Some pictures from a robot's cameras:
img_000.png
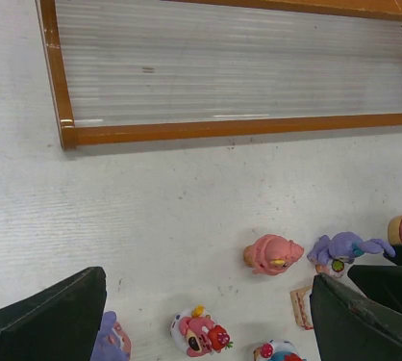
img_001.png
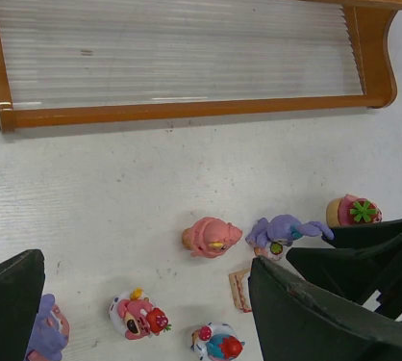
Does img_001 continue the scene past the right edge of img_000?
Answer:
Yes.
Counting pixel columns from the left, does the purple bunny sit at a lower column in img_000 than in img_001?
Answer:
No.
